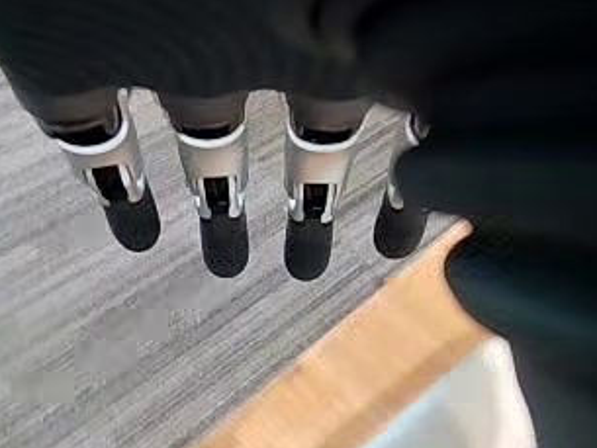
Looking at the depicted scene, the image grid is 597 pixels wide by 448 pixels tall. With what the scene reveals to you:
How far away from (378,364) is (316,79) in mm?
142

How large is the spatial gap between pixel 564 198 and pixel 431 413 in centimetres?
9.5

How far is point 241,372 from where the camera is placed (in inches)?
24.99

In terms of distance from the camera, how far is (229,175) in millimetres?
169

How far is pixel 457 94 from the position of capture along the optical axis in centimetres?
5.6

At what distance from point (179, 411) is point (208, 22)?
0.569m

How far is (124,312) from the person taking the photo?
640 mm

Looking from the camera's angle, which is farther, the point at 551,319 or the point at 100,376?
the point at 100,376

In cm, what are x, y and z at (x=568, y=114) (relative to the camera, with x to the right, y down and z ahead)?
(2.0, -0.8, 5.0)

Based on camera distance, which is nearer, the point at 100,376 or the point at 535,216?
the point at 535,216

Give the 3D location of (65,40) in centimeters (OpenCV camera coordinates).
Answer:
(-2.7, -2.1, 7.7)

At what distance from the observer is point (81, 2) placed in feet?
0.232

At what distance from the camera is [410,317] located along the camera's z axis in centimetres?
21.3

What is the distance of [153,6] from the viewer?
0.070 meters

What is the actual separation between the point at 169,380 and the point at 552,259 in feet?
1.960

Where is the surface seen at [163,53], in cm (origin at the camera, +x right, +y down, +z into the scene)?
(-1.6, -2.0, 7.7)

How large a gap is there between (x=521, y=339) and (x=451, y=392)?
89 mm

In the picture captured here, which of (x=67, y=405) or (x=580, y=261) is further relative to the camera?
(x=67, y=405)

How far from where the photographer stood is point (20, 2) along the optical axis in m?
0.071

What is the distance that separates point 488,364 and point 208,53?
0.335ft

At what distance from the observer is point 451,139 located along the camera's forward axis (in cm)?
5.8
